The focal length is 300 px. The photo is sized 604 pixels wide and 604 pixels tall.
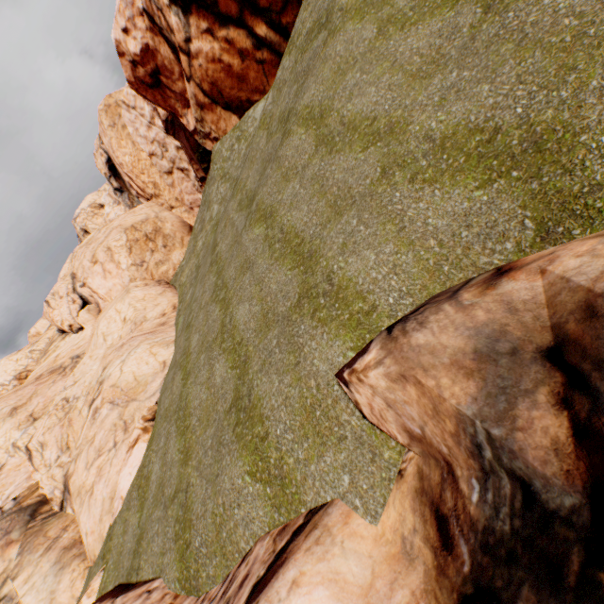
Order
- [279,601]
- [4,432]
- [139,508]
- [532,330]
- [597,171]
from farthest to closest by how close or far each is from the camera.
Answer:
1. [4,432]
2. [139,508]
3. [279,601]
4. [597,171]
5. [532,330]

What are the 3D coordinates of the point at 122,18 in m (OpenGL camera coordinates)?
(-13.71, 21.63, -23.03)

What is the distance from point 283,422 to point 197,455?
12.0 ft

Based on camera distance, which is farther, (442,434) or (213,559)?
(213,559)

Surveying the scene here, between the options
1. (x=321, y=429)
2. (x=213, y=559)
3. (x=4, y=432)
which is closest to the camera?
(x=321, y=429)

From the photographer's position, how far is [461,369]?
302cm

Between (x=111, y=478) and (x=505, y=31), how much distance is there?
18.4 meters

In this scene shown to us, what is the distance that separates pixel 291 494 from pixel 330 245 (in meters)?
4.65

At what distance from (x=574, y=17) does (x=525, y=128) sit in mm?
1465

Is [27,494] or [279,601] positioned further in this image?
[27,494]

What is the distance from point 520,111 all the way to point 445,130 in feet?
3.87

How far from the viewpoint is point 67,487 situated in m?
14.8

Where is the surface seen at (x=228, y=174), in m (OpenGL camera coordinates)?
(-5.63, 9.84, -23.23)

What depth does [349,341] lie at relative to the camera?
16.7 feet

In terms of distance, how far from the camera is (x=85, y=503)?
1298 centimetres

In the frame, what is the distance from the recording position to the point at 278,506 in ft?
16.6

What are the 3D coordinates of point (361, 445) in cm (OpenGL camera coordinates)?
(87, -210, -441)

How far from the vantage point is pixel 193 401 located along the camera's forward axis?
916 centimetres

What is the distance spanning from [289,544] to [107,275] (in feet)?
117

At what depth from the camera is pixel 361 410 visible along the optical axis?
4262 millimetres

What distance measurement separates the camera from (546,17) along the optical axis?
13.9 ft

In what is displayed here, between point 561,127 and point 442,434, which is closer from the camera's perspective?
point 442,434

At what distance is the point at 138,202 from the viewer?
259 feet
